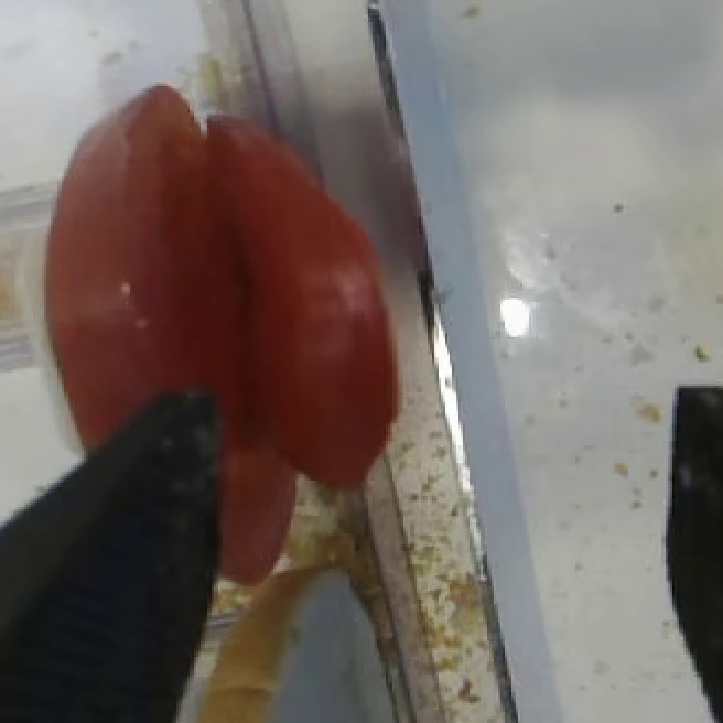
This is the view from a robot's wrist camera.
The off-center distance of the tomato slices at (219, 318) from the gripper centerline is 3.4 centimeters to the left.
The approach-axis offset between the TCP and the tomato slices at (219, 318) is 4.8 centimeters.
